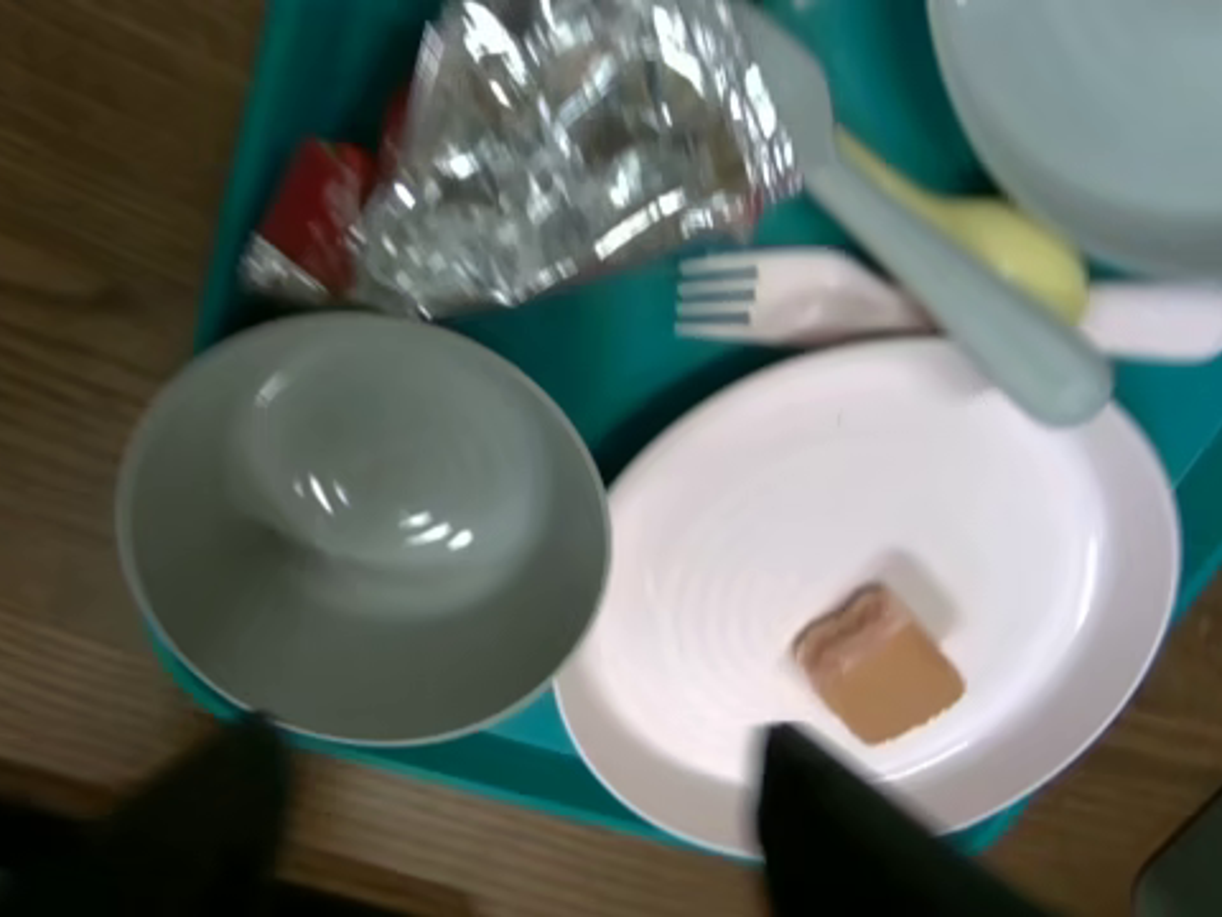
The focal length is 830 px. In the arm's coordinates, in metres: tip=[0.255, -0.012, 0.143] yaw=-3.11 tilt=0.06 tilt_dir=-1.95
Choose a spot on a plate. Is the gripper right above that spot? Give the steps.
Plate: pixel (856, 472)
Where the gripper would land: (506, 393)
Gap right in the image ≈ 0.103 m
Gap up in the image ≈ -0.028 m
Image right, in the arm's axes = (cos(yaw), sin(yaw)) = (cos(-3.11), sin(-3.11)) = (-1.000, -0.032)
Image up, in the arm's axes = (-sin(yaw), cos(yaw)) = (0.032, -1.000)
Move = gap right · image right + gap up · image up = 0.103 · (-1.000, -0.032) + (-0.028) · (0.032, -1.000) = (-0.104, 0.025) m
Goal = tip + move = (0.255, -0.012) + (-0.104, 0.025) = (0.151, 0.013) m
Distance to move = √((-0.104)² + 0.025²) = 0.107 m
Lined up (within 0.02 m)? 0.107 ≥ 0.02, so no
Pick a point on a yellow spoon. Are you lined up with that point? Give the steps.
Yellow spoon: pixel (986, 225)
Where the gripper would land: (506, 393)
Gap right in the image ≈ 0.117 m
Gap up in the image ≈ 0.044 m
Image right, in the arm's axes = (cos(yaw), sin(yaw)) = (cos(-3.11), sin(-3.11)) = (-1.000, -0.032)
Image up, in the arm's axes = (-sin(yaw), cos(yaw)) = (0.032, -1.000)
Move = gap right · image right + gap up · image up = 0.117 · (-1.000, -0.032) + 0.044 · (0.032, -1.000) = (-0.116, -0.048) m
Goal = tip + move = (0.255, -0.012) + (-0.116, -0.048) = (0.139, -0.060) m
Distance to move = √((-0.116)² + (-0.048)²) = 0.126 m
Lined up (within 0.02 m)? 0.126 ≥ 0.02, so no
